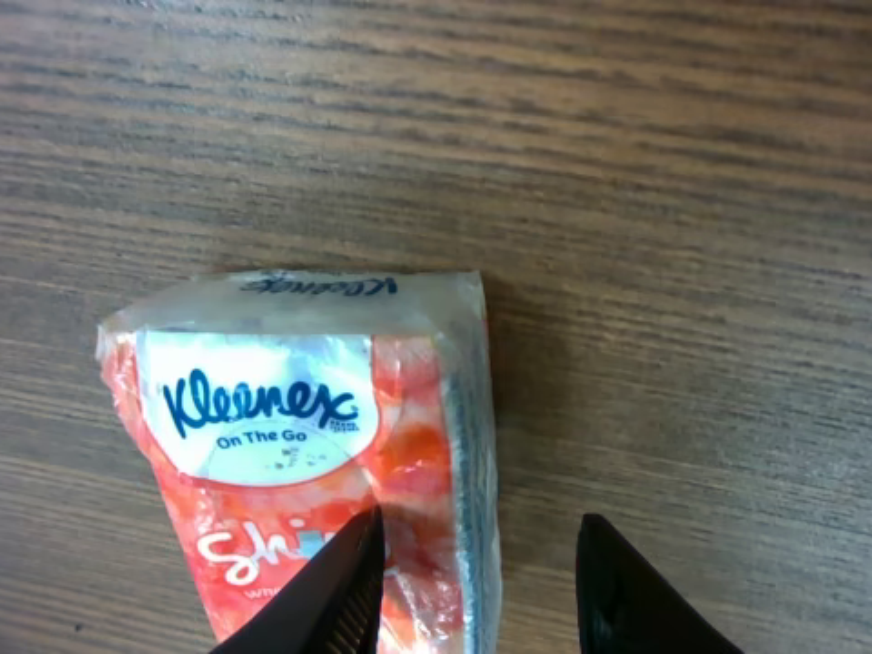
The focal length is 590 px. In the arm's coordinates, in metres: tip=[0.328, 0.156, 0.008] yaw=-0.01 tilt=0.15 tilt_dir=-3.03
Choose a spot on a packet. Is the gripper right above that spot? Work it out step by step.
Packet: pixel (297, 380)
Going straight down, the gripper lands at: (477, 541)
Offset right in the picture: about -0.024 m
Offset up in the picture: about 0.030 m
Picture right, in the arm's axes = (cos(yaw), sin(yaw)) = (cos(-0.01), sin(-0.01)) = (1.000, -0.010)
Picture up, in the arm's axes = (-sin(yaw), cos(yaw)) = (0.010, 1.000)
Move = offset right * picture right + offset up * picture up = -0.024 * (1.000, -0.010) + 0.030 * (0.010, 1.000) = (-0.024, 0.030) m
New position = tip + move = (0.328, 0.156) + (-0.024, 0.030) = (0.304, 0.186) m
Distance to move = sqrt((-0.024)^2 + 0.030^2) = 0.038 m
Lined up (within 0.02 m)? 0.038 >= 0.02, so no
